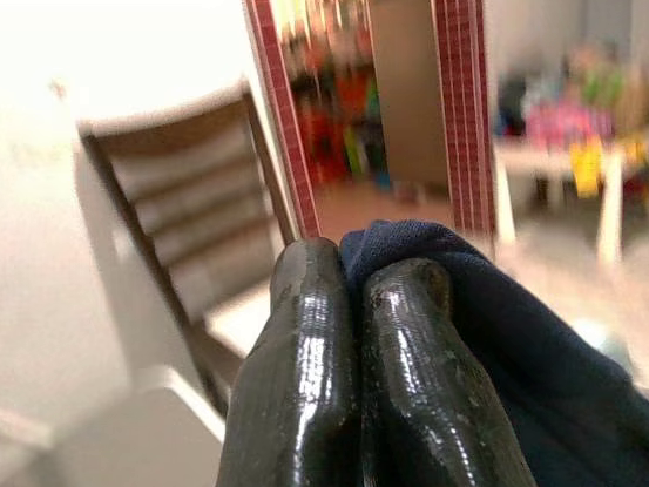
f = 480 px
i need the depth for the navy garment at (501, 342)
9.8cm from the camera.

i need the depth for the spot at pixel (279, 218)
116.8cm from the camera.

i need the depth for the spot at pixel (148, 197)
102.5cm from the camera.

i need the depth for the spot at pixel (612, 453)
10.5cm from the camera.

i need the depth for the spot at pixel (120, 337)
107.4cm from the camera.

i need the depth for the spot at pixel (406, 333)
6.6cm from the camera.

